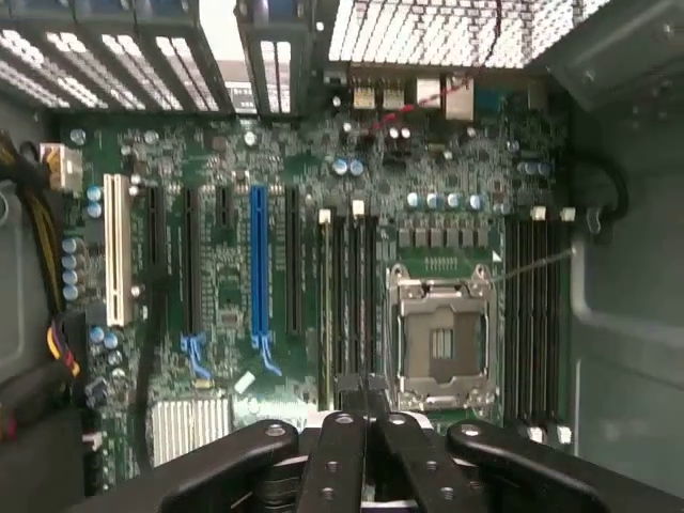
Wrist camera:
Give the 3D distance separating the point at (x=326, y=126) and the point at (x=160, y=342). Roughly is fine.
About 17 centimeters

Let me know the depth of the point at (x=226, y=341). Roughly is fine.
About 26 centimeters

Quick one: depth of the point at (x=247, y=263)? Roughly is fine.
About 26 centimeters

Tell me the distance between the point at (x=192, y=388) and the point at (x=641, y=249). Roughly is fine.
About 28 centimeters

How far into the scene is the point at (x=326, y=126), counting from the camera? Roughly is fine.
About 27 centimeters

Camera-to-point at (x=468, y=20) range? Roughly is fine.
About 19 centimeters

Is the separation between the point at (x=641, y=249) and the camera under 9.8 centimeters? Write 1 for yes and 0 for no.
0

Looking at this photo, what's the depth of the point at (x=160, y=342)? Roughly is fine.
About 26 centimeters

